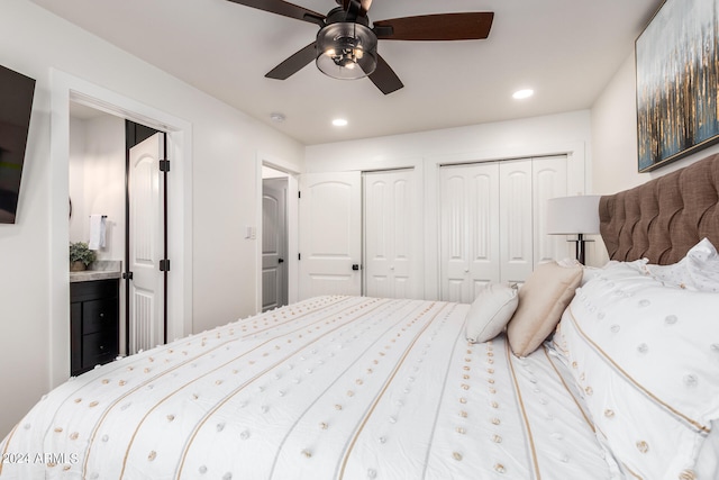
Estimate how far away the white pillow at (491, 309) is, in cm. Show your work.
Endpoints: (506, 283), (474, 343)
Physical size ≈ 30.1 cm
Apparent size = sqrt((506 - 474)^2 + (343 - 283)^2) = 68 px
Focal length ≈ 320 px
Distance from the camera = focal length * physical size / apparent size = 320 * 30.1 / 68 = 141.6 cm
